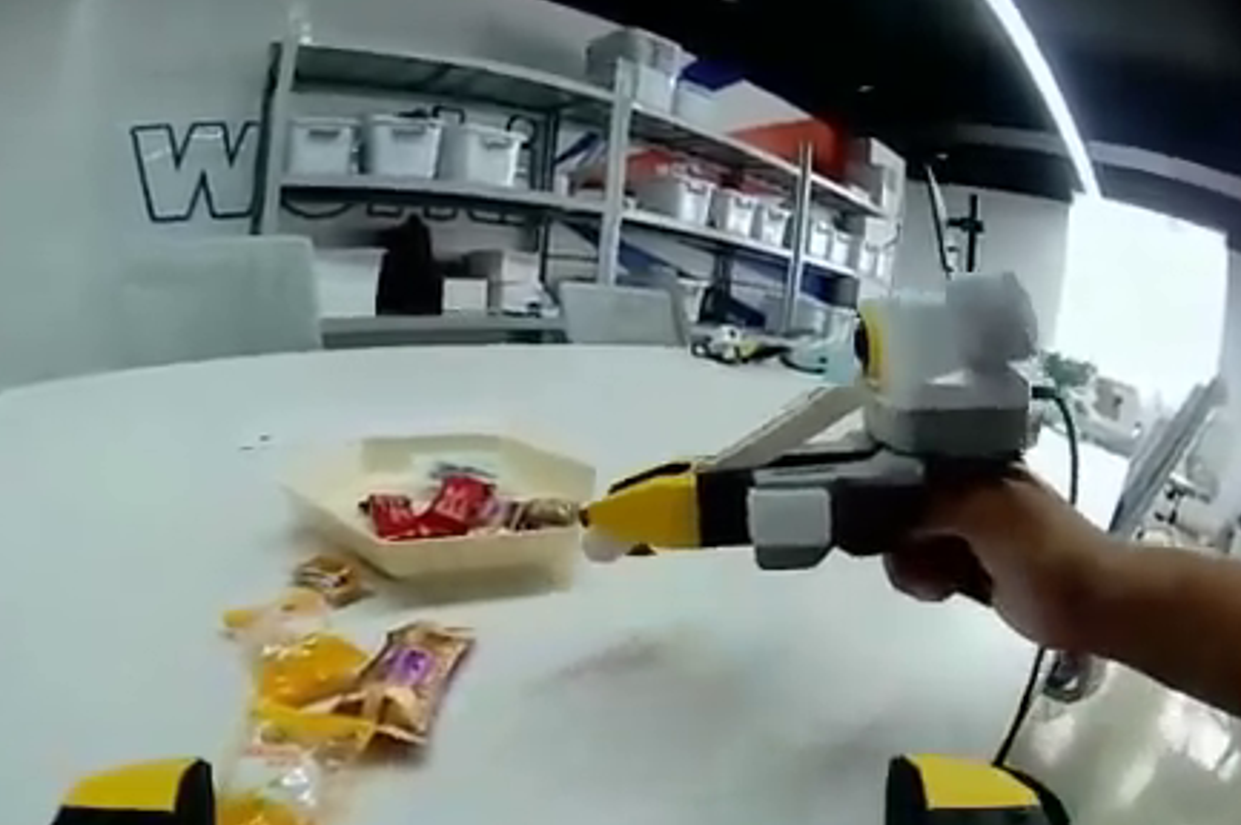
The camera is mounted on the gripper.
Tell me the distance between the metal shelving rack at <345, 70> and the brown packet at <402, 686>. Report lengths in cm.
Close to 266.7 cm.
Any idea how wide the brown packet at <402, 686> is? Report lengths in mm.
It's about 34 mm across.
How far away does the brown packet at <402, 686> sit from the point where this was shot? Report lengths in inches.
Roughly 9.2 in from the viewpoint.
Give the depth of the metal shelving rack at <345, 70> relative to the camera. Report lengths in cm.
195.9 cm, roughly.
